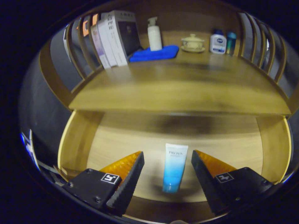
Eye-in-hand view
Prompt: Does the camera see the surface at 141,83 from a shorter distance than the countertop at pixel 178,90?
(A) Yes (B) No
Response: B

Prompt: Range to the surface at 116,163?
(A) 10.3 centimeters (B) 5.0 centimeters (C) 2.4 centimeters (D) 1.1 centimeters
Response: A

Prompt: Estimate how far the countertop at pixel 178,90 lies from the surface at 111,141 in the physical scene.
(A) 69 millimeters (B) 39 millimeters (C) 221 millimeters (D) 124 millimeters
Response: C

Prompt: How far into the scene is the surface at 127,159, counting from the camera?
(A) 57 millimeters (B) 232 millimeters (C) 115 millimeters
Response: C

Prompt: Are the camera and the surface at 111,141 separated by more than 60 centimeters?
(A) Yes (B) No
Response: B

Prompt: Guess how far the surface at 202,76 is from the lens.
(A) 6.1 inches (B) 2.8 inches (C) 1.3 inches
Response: A

